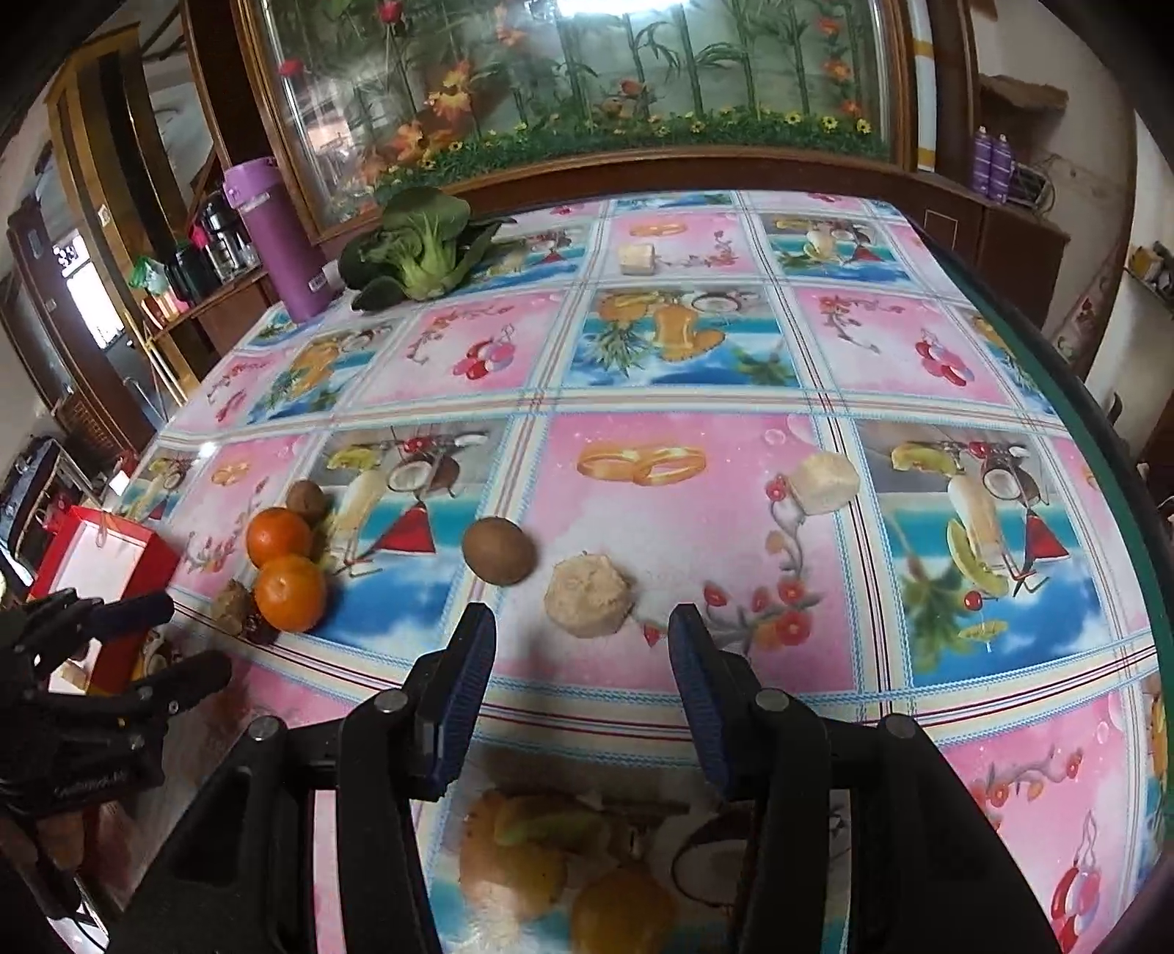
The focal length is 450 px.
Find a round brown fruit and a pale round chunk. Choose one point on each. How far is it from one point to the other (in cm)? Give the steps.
Round brown fruit: at (307, 501), depth ≈ 19.5 cm
Pale round chunk: at (588, 597), depth ≈ 13.8 cm
Difference in the image plane ≈ 14.1 cm
Depth difference = 19.5 - 13.8 = 5.7 cm
Total distance = √(difference in the image plane² + depth difference²) = √(14.1² + 5.7²) = 15.2 cm
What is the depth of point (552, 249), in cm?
38.5
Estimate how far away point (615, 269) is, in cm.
33.2
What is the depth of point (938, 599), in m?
0.124
